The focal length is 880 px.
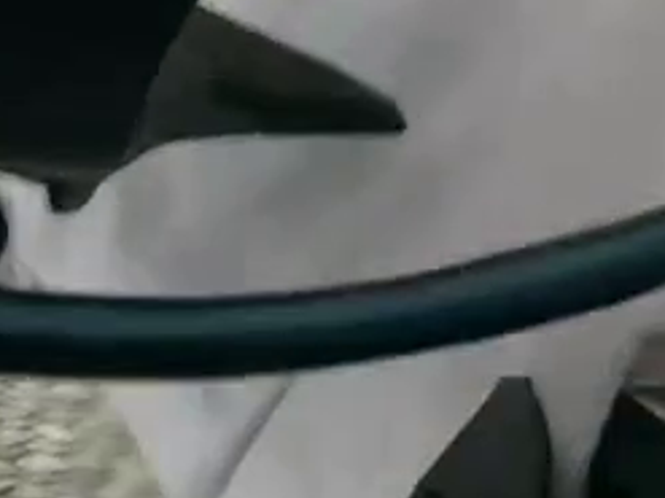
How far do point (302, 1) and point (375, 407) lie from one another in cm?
11.5

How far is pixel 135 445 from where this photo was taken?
0.784 feet

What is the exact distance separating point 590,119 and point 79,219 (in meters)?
0.14

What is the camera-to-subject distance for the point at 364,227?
218mm

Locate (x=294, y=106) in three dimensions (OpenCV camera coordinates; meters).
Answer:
(-0.007, -0.030, 0.186)

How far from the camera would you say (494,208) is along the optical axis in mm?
201

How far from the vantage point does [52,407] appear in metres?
0.25

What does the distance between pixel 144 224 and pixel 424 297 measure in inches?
7.49

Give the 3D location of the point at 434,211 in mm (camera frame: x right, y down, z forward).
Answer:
(25, -9, 209)

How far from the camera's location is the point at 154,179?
24.4 centimetres

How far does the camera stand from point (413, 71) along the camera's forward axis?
0.22 meters

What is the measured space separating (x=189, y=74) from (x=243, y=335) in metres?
0.12

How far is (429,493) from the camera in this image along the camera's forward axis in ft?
0.23

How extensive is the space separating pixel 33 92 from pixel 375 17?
0.14m

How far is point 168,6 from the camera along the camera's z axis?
96 mm

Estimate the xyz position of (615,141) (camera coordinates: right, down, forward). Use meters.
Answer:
(0.064, -0.024, 0.190)

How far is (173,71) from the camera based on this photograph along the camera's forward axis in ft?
0.56

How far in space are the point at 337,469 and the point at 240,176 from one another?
8.6 centimetres
